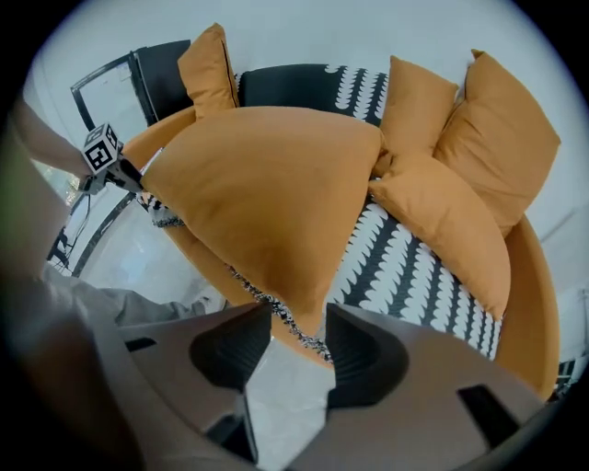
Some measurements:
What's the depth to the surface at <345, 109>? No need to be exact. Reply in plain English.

The surface at <345, 109> is at a depth of 33 centimeters.

